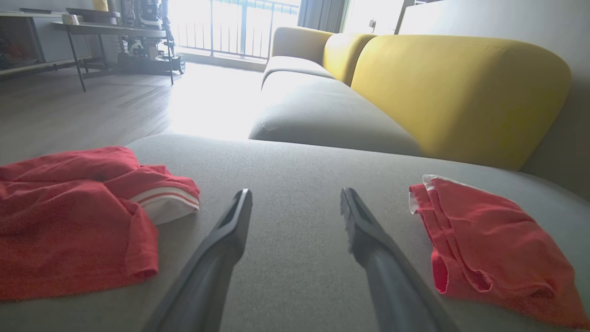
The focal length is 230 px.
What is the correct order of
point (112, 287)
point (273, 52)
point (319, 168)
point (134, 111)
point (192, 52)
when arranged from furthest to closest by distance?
point (192, 52)
point (273, 52)
point (134, 111)
point (319, 168)
point (112, 287)

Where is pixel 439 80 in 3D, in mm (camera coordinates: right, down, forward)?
(490, -329, 757)

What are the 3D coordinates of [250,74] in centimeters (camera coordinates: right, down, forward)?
(-65.0, -147.6, 327.2)

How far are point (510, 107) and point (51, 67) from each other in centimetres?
340.5

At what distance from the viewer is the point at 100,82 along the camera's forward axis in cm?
193.5

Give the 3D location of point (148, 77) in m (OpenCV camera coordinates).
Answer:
(-1.547, -1.039, 2.313)

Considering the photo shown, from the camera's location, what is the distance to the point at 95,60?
228.8 cm

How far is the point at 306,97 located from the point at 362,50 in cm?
98.7

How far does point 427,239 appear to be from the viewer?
0.285 metres

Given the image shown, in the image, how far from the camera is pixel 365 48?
4.814 ft

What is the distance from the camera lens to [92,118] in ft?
4.339

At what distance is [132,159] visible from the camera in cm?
27.4

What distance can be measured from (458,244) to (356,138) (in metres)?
0.502

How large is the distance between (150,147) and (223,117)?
4.328 ft

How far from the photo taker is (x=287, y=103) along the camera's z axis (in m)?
0.838

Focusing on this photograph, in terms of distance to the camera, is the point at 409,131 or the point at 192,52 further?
the point at 192,52

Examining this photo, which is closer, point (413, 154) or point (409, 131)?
point (413, 154)

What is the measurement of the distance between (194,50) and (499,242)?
4312 millimetres

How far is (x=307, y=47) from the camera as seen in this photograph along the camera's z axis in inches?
103.45

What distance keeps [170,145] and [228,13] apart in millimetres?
3866

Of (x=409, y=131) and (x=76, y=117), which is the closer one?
(x=409, y=131)

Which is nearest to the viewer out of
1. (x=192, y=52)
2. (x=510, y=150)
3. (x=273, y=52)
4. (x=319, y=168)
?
(x=319, y=168)

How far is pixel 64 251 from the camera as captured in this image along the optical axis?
7.47 inches
